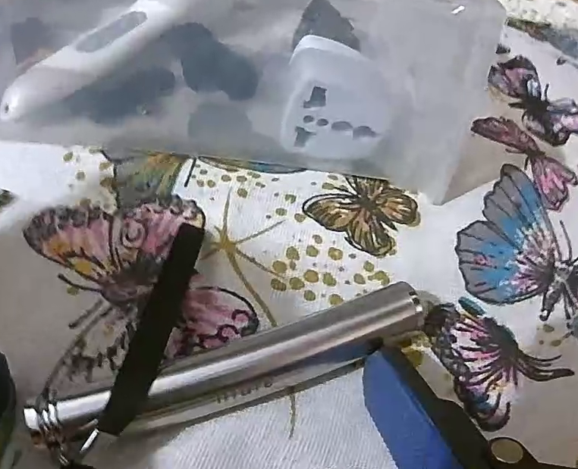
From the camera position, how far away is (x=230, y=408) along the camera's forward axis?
0.11 m

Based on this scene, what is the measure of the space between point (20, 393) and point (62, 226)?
6.2cm

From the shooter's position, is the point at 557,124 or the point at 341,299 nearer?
the point at 341,299

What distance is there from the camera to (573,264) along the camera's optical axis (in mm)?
150

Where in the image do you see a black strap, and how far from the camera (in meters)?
(155, 326), 0.113 meters

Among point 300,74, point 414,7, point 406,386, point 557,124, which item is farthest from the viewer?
point 557,124

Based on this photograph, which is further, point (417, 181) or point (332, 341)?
point (417, 181)

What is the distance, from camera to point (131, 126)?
6.44 inches

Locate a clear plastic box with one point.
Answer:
[447,45]

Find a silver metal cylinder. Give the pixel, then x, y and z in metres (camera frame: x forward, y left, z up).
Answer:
[235,371], at (0.108, 0.012, -0.033)

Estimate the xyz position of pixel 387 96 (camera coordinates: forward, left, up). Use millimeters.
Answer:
(143, -33, 43)

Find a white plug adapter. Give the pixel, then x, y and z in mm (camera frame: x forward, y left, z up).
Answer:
(337, 98), at (147, -17, 43)

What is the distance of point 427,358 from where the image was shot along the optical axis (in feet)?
0.41

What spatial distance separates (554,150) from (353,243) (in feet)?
0.41

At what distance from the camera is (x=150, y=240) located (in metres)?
0.14

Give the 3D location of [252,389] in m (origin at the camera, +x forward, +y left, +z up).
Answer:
(0.111, 0.008, -0.038)

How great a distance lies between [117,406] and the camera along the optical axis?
0.09 metres

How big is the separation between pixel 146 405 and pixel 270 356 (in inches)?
1.26

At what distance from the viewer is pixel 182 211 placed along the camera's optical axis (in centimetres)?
15.4

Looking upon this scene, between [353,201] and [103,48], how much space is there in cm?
9.9

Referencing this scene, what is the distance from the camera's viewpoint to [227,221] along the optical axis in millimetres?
152
